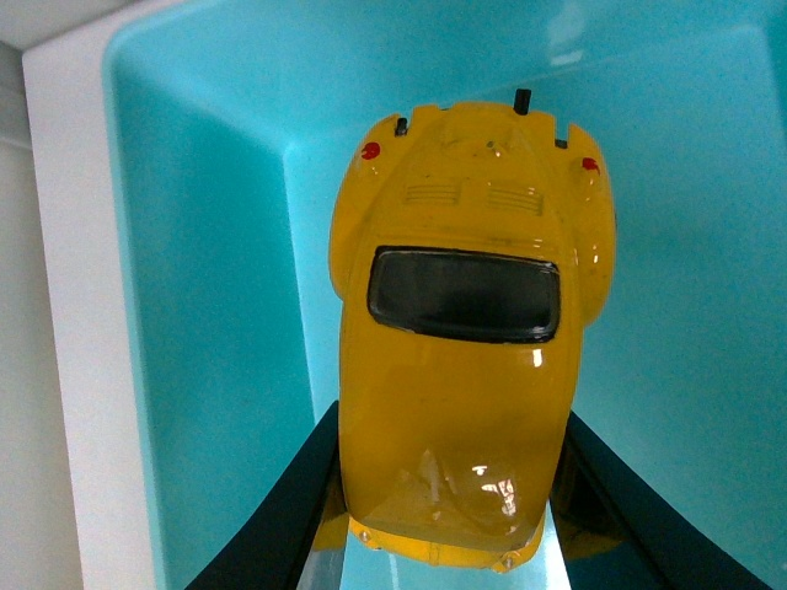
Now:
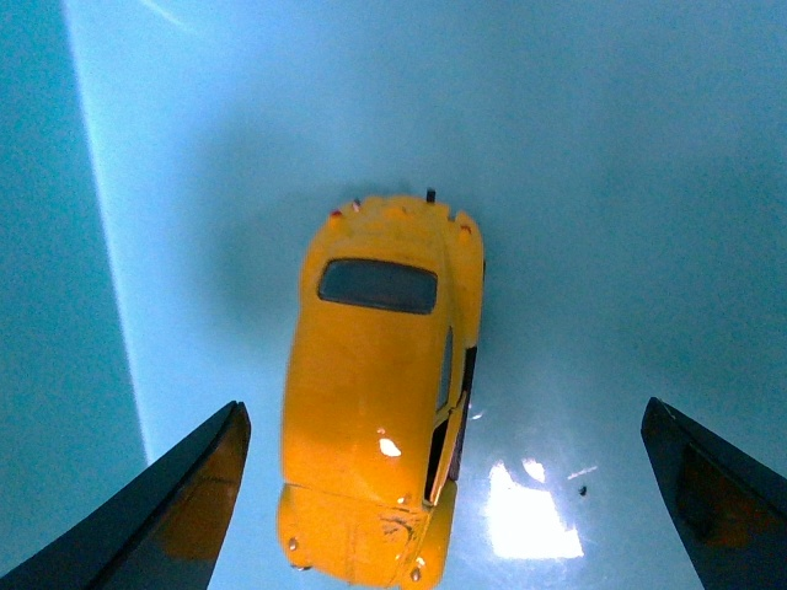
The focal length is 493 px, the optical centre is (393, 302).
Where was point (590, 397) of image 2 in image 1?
[613, 414]
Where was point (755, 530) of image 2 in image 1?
on the gripper
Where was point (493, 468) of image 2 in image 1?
hidden
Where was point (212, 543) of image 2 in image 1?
on the gripper
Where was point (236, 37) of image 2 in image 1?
hidden
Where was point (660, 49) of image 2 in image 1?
[642, 200]
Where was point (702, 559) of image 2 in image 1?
on the gripper
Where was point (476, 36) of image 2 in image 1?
hidden
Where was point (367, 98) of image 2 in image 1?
hidden
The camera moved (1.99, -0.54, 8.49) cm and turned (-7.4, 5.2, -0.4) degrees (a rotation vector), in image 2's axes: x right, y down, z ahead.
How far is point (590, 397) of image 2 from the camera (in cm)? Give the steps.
Same point in image 1: (613, 414)
Lens distortion: small
Without the rotation = (613, 414) rotated by (7.4, -5.2, 0.4) degrees = (557, 347)
Parallax in y = 347 - 397 = -50 px
Pixels from centre = 347 - 302 = 45 px
Depth = (focal length · move down - pixels from centre · move ahead) / parallax = (493 · (-0.54) - 45 · 8.49) / (-50) = (-266.22 - 382.05) / (-50) = -648.27 / (-50) = 13.0 cm
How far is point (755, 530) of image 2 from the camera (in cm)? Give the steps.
Same point in image 1: it moves with the camera, so can't triangulate
Estimated depth ≈ 7.3 cm
